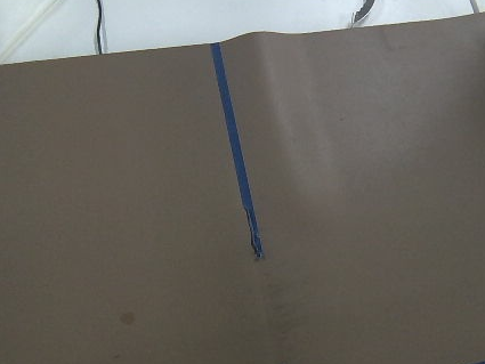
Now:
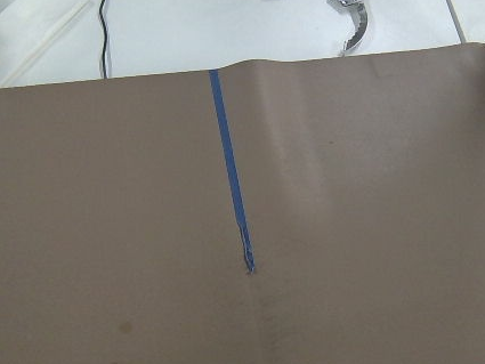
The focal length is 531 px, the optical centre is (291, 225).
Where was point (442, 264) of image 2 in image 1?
[460, 247]
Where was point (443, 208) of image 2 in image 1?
[461, 188]
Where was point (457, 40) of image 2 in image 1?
[470, 11]
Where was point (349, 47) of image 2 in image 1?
[358, 19]
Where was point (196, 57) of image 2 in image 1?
[196, 32]
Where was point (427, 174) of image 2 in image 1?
[443, 151]
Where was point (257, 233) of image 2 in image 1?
[264, 216]
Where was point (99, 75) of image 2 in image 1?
[94, 51]
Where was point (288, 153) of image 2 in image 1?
[296, 131]
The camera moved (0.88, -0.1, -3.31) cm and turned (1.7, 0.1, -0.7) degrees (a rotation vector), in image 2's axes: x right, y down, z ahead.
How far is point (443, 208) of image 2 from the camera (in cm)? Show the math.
In image 1: (461, 188)
Lens distortion: small
Corrected for the turn = (461, 188) rotated by (-1.7, -0.1, 0.7) degrees = (460, 206)
Parallax in x = 460 - 443 = 17 px
Pixels from centre = 460 - 291 = 169 px
Depth = (focal length * move right - pixels from centre * move ahead) / parallax = (531 * 0.88 - 169 * (-3.31)) / 17 = (467.28 - (-559.39)) / 17 = 1026.67 / 17 = 60.4 cm
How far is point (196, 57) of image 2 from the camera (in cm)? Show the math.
In image 1: (196, 32)
Lens distortion: small
Corrected for the turn = (196, 32) rotated by (-1.7, -0.1, 0.7) degrees = (198, 48)
Parallax in y = 48 - 57 = -9 px, too small to triangulate
Depth by eye: about 76.4 cm
